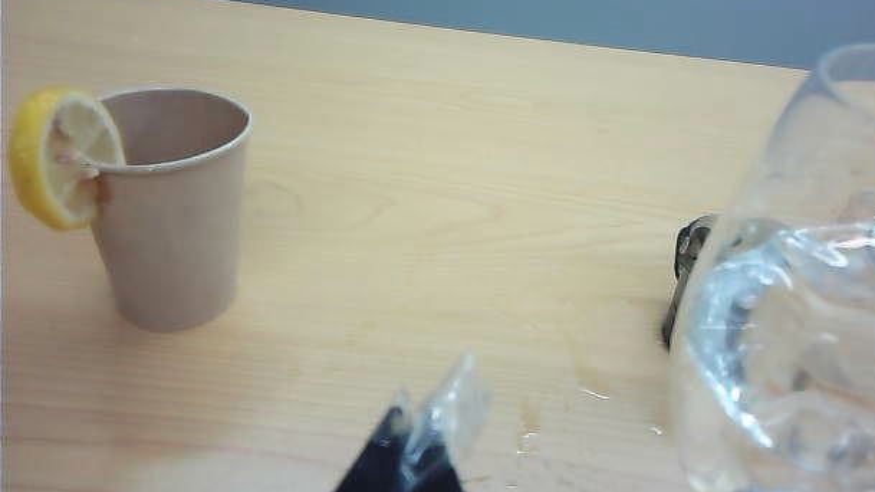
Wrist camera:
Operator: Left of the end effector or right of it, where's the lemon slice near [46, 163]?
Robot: Left, I think.
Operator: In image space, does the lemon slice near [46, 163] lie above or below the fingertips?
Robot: The lemon slice near [46, 163] appears above the fingertips in the picture.
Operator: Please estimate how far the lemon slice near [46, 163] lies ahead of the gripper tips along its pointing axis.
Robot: 133 mm along the approach axis.
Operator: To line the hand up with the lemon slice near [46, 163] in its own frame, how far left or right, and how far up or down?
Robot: It's 139 mm left and 27 mm down in the gripper's frame.
